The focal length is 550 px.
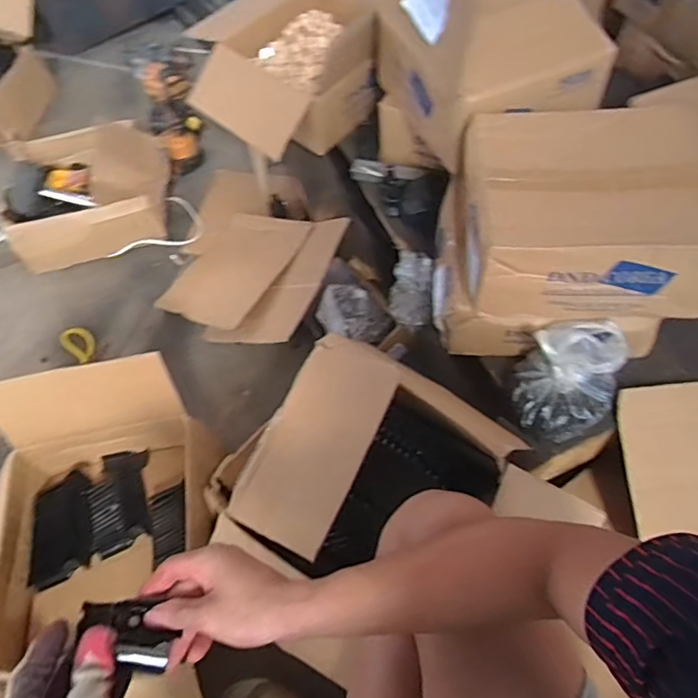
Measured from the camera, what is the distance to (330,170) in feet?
3.973

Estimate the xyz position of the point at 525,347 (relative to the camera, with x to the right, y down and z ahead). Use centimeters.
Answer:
(27.7, -0.3, 86.3)

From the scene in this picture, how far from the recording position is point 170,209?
1.346 m

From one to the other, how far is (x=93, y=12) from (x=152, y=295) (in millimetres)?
1242

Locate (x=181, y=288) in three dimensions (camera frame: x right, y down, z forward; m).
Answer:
(-0.377, -0.135, 1.232)

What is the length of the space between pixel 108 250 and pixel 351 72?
0.650 meters

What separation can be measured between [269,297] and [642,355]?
26.01 inches

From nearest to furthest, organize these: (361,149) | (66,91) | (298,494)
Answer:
(298,494) < (361,149) < (66,91)

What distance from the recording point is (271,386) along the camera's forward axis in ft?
3.460

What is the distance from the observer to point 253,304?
109.1 centimetres

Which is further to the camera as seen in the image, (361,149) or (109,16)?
(109,16)

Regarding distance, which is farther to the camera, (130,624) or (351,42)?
(351,42)

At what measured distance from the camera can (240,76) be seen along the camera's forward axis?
3.708 ft

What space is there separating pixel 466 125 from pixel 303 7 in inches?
29.37

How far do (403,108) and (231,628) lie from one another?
3.018 ft

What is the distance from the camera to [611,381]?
0.795m

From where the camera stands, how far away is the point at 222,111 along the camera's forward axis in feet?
3.800

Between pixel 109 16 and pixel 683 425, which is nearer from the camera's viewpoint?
pixel 683 425

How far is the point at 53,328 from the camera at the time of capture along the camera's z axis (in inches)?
46.18

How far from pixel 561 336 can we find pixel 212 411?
2.125 ft

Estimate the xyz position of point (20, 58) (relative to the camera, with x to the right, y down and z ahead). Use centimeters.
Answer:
(-94.1, -83.3, 157.6)

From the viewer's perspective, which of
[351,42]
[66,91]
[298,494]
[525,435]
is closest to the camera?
[298,494]

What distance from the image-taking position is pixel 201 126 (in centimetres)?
149.7
